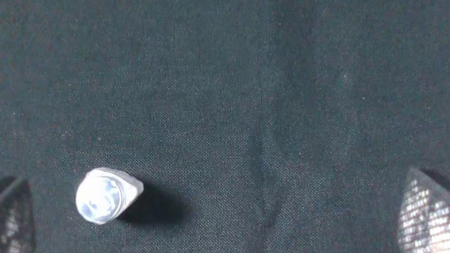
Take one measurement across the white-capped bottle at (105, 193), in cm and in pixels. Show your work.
Real size ≈ 3.7 cm
Edge pixels: (86, 174), (123, 211)
Size in pixels = sqrt((123 - 86)^2 + (211 - 174)^2) = 52 px
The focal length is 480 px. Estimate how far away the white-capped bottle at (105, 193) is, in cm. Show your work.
Distance = focal length * real size / size in pixels = 480 * 3.7 / 52 = 34.2 cm
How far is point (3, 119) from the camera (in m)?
0.418
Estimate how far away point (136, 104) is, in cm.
42.6
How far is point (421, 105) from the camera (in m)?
0.436
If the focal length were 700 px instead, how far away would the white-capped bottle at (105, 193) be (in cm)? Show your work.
Distance = focal length * real size / size in pixels = 700 * 3.7 / 52 = 49.8 cm
